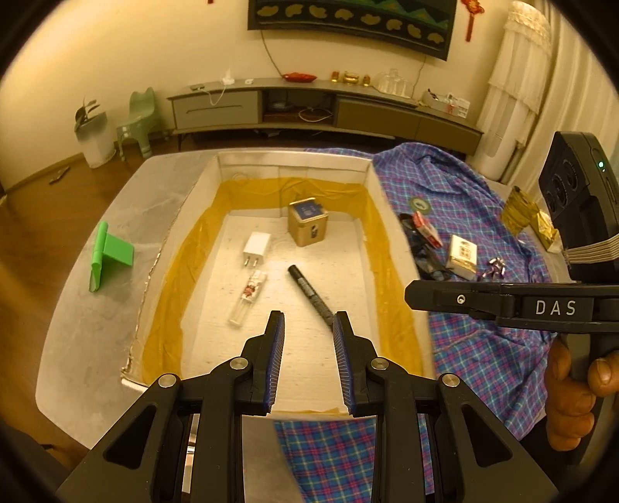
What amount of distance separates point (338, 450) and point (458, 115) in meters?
2.194

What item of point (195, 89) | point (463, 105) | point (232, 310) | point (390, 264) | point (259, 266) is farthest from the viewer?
point (463, 105)

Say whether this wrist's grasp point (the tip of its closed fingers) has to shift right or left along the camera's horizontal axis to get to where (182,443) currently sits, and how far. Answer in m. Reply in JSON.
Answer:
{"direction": "left", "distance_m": 0.039}

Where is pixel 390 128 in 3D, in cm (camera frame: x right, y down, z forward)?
(56.6, -85.4, 135.5)

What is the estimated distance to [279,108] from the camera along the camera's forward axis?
1.410 metres

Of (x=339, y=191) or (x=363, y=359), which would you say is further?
(x=339, y=191)

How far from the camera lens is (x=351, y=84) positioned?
1369 mm

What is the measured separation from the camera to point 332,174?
0.330 metres

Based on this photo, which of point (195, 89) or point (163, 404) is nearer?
point (163, 404)

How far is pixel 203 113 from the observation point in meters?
1.261

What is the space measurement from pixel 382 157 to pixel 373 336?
41.7 centimetres

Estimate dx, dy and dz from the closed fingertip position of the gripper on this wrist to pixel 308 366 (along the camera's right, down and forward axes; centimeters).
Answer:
(0.4, 8.9, 11.8)

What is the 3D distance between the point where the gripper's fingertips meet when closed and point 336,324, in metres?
0.024

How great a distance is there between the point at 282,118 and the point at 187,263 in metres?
1.462

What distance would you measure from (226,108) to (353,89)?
829 mm

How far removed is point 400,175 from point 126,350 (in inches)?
25.05

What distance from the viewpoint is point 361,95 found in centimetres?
122.0

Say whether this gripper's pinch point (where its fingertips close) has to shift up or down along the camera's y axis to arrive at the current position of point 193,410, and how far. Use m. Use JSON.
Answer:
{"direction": "down", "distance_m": 0.019}

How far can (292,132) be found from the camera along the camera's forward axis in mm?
1625

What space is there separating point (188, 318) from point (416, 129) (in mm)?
1696

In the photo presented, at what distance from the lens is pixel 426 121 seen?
1285 mm

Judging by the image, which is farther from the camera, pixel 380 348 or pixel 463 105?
pixel 463 105

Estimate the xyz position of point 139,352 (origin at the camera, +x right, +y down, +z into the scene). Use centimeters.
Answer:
(-13.0, 7.5, 14.1)

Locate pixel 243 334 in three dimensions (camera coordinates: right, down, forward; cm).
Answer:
(-7.4, 9.2, 26.7)

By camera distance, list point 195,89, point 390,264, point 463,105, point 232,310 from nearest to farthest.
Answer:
point 390,264, point 232,310, point 195,89, point 463,105

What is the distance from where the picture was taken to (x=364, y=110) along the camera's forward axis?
49.99 inches

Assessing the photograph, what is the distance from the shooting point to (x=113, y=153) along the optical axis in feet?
4.831
